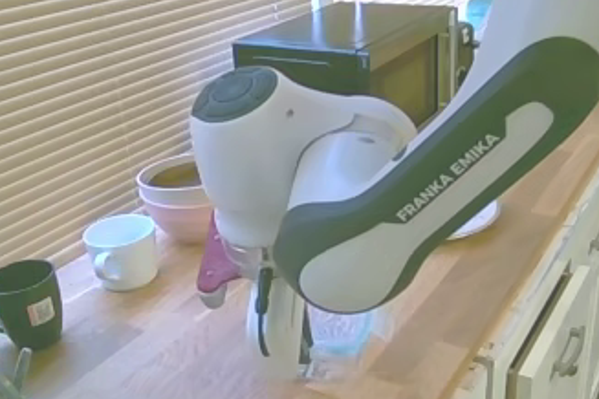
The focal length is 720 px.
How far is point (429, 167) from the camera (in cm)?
43.3
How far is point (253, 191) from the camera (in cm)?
55.4
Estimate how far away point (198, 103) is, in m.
0.55
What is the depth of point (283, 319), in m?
0.61
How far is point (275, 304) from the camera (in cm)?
61.6
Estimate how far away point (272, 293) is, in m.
0.62
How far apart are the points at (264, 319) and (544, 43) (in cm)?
32.1
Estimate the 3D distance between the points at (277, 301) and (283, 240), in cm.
13.5
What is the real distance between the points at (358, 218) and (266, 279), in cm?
17.6
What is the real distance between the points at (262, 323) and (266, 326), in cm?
0.6
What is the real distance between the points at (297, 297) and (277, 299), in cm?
5.5
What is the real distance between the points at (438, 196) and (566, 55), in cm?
11.1
